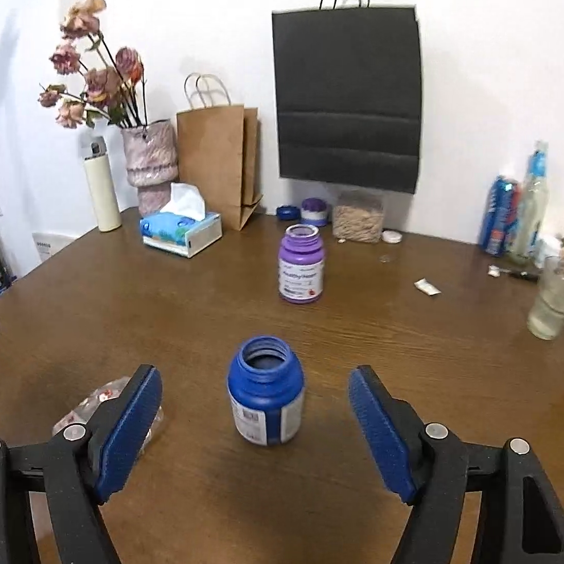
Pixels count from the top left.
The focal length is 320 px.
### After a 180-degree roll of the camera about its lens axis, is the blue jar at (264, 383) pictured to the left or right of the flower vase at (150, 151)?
Left

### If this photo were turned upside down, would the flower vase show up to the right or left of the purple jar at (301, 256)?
Right

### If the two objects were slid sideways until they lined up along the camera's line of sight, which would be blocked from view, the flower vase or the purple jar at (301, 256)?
The flower vase

